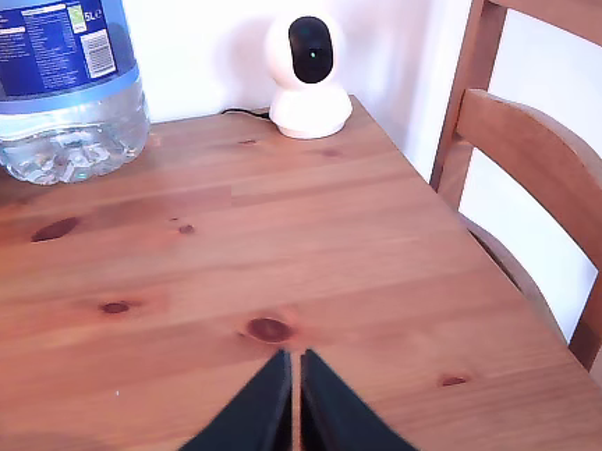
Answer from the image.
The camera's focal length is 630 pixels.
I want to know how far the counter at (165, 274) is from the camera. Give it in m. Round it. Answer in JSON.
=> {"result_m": 0.43}
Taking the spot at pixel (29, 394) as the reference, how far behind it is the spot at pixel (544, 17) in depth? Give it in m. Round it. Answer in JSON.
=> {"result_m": 0.15}
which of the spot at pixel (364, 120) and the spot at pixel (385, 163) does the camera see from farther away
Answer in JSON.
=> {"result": "spot at pixel (364, 120)"}
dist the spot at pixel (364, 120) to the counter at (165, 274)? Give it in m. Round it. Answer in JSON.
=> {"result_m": 0.31}
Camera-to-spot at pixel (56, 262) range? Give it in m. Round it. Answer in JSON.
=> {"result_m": 0.46}
